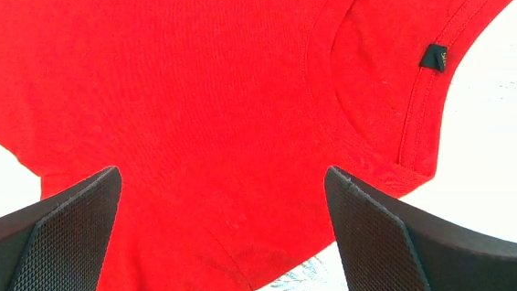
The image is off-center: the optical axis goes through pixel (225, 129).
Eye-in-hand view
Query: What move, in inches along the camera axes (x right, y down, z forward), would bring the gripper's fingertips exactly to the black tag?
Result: [5.4, -2.6, 3.4]
